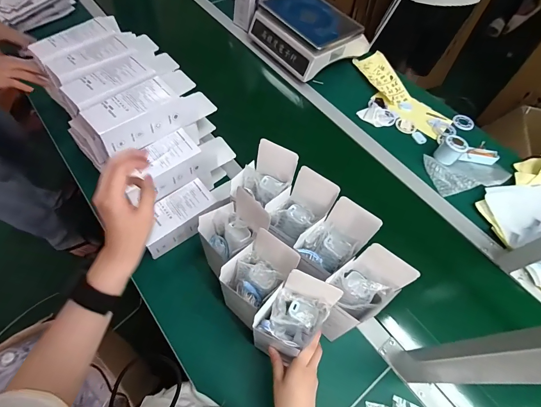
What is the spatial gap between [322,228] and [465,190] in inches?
18.95

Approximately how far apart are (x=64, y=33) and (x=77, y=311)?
0.587 metres

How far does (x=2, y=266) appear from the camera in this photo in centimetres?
146.0

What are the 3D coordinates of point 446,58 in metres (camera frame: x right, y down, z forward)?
(1.058, -0.873, 1.905)

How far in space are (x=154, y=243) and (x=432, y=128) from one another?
794 mm

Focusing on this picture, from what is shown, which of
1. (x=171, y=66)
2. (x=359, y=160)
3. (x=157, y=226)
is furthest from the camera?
(x=359, y=160)

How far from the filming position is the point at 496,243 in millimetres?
708

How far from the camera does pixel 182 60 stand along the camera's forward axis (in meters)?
2.057

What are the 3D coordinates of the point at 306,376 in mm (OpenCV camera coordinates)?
(51, 248, 440)

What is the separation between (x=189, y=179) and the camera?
0.622m

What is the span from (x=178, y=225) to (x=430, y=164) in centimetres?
63.2

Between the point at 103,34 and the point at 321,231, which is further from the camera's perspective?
the point at 103,34

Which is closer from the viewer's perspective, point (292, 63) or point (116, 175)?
point (116, 175)

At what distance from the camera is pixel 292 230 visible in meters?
0.521

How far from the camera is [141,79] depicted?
0.570m

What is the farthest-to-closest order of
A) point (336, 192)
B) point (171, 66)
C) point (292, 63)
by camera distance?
point (292, 63) > point (171, 66) > point (336, 192)

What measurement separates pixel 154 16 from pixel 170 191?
171.0 cm

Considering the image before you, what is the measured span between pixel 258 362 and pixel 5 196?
3.456 feet

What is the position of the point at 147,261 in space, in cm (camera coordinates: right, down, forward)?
(-25.1, 11.8, 60.6)

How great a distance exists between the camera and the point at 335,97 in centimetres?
91.2

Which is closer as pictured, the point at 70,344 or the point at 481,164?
the point at 70,344

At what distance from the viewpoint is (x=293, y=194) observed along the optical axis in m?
0.531

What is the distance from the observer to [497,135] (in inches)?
57.83
